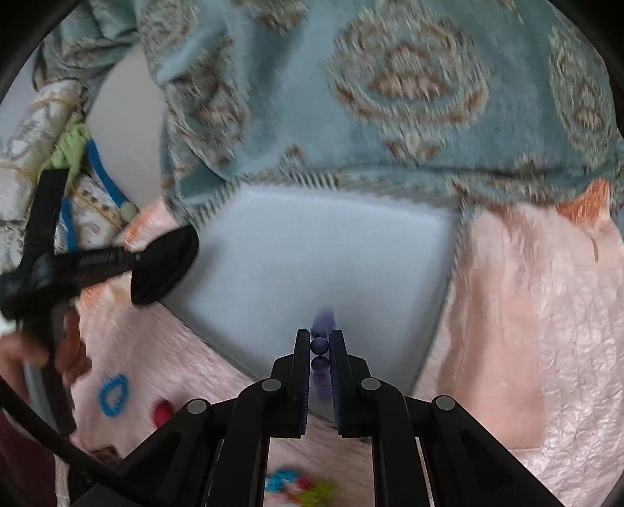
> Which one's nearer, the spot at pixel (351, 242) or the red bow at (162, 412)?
It's the red bow at (162, 412).
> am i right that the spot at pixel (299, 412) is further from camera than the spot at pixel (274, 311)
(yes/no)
no
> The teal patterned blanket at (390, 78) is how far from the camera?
The camera is 20.7cm from the teal patterned blanket at (390, 78).
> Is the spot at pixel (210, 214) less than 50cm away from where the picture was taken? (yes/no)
yes
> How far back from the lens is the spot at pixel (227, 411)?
That's 6.5cm.
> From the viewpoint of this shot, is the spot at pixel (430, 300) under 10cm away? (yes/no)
no
